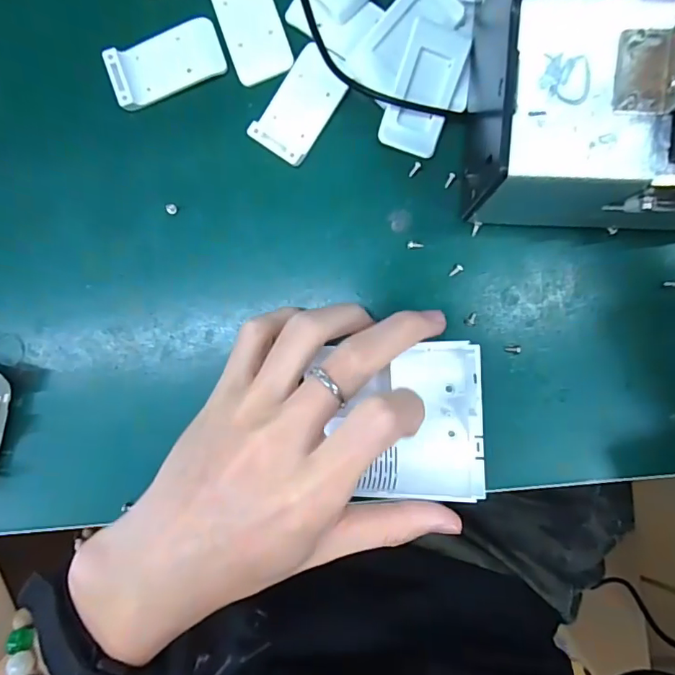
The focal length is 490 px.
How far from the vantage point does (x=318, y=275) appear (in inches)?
9.51

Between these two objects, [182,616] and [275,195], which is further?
[275,195]

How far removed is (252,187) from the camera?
24.2 cm

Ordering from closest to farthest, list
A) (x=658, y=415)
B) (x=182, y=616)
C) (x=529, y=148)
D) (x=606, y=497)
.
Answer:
(x=529, y=148) < (x=182, y=616) < (x=658, y=415) < (x=606, y=497)

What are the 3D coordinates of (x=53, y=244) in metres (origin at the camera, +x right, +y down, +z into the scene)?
(-0.145, -0.047, 0.248)

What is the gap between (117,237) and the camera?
0.247 m

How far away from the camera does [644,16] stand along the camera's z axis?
14.6cm

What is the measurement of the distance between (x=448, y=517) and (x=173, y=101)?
236 millimetres

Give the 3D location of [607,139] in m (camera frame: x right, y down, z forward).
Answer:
(0.084, -0.061, 0.150)

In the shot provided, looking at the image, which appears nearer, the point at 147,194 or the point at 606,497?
the point at 147,194

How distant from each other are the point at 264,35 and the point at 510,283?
0.168 metres

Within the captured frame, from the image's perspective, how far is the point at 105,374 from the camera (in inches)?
9.83

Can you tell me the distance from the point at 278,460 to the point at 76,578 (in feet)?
0.340

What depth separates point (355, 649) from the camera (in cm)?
32.4

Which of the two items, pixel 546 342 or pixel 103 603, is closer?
pixel 103 603

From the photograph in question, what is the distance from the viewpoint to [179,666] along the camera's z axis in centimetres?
20.9

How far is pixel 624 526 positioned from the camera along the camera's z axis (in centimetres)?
37.8

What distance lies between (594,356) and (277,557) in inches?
6.66

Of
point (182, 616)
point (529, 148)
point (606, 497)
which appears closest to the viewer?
point (529, 148)

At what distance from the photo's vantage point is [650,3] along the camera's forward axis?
0.146 meters

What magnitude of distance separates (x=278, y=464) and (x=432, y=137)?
0.537 feet

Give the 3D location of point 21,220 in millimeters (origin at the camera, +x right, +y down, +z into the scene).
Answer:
(-162, -60, 248)

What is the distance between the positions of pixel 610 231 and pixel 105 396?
0.260m
